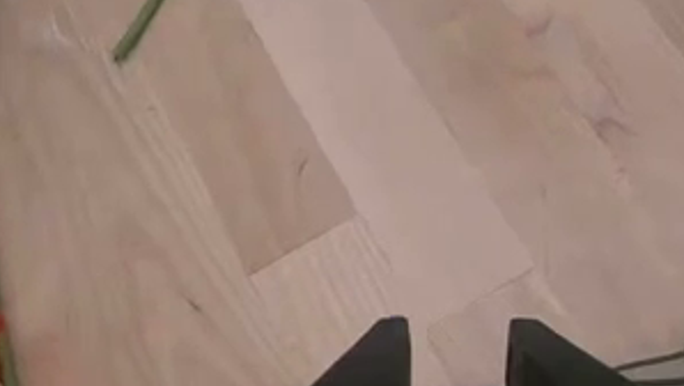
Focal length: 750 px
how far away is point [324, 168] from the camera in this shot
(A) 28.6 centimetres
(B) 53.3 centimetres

(A) 28.6 centimetres

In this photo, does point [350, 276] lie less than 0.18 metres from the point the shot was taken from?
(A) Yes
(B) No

(B) No

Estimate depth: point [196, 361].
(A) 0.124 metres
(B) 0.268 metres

(B) 0.268 metres

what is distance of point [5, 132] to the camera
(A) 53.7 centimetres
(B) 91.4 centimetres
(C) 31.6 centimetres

(C) 31.6 centimetres

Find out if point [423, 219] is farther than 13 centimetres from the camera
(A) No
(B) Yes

(B) Yes

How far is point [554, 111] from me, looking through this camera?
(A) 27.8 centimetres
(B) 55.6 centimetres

(A) 27.8 centimetres

